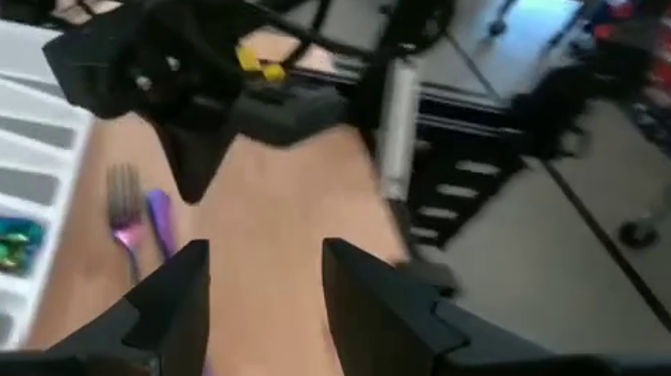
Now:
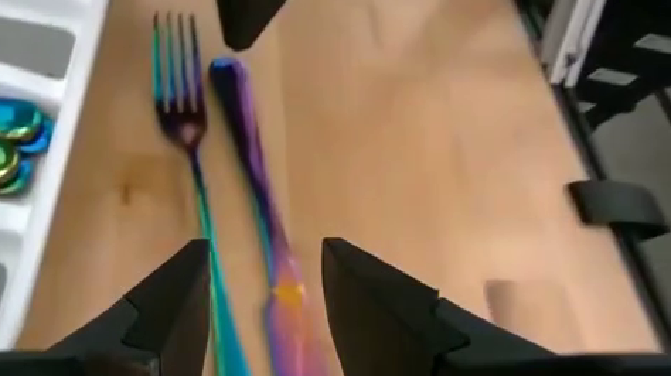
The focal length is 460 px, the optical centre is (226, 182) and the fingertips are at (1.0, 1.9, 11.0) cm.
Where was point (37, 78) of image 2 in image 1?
[34, 205]
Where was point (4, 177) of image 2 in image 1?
[12, 263]
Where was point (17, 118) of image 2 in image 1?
[22, 228]
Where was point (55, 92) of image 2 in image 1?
[46, 213]
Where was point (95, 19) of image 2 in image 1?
[71, 169]
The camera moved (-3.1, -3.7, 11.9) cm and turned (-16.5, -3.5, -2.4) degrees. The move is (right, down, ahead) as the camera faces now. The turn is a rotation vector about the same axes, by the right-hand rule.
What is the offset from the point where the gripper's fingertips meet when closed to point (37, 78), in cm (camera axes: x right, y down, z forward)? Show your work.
Match in image 1: (34, 205)
Lens distortion: small
Corrected for the turn = (34, 205) rotated by (16.5, 3.5, 2.4) degrees = (63, 64)
Shift in x = 63 - 37 = 26 px
Pixels from centre = 63 - 226 = -163 px
Depth = (focal length · move right - pixels from centre · move ahead) / shift = (460 · (-3.1) - (-163) · 11.9) / 26 = (-1426 - (-1939.7)) / 26 = 513.7 / 26 = 19.8 cm
Right of the camera = (x - centre x) · depth / focal length = (37 - 226) · 19.8 / 460 = -8.1 cm
Down from the camera = (y - centre y) · depth / focal length = (78 - 182) · 19.8 / 460 = -4.5 cm
From the fingertips = (right, down, depth) - fingertips = (-8.1, -4.5, 19.8) - (1.0, 1.9, 11.0) = (-9.1, -6.4, 8.8) cm
Between the fingers? no
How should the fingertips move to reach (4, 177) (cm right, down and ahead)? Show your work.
Match in image 1: (12, 263)
Lens distortion: small
Corrected for the turn = (12, 263) rotated by (16.5, 3.5, 2.4) degrees = (46, 121)
Shift in y = 121 - 177 = -56 px
Pixels from centre = 121 - 182 = -61 px
Depth = (focal length · move down - pixels from centre · move ahead) / shift = (460 · (-3.7) - (-61) · 11.9) / (-56) = (-1702 - (-725.9)) / (-56) = -976.1 / (-56) = 17.4 cm
Right of the camera = (x - centre x) · depth / focal length = (4 - 226) · 17.4 / 460 = -8.4 cm
Down from the camera = (y - centre y) · depth / focal length = (177 - 182) · 17.4 / 460 = -0.2 cm
From the fingertips = (right, down, depth) - fingertips = (-8.4, -0.2, 17.4) - (1.0, 1.9, 11.0) = (-9.4, -2.1, 6.4) cm
Between the fingers? no
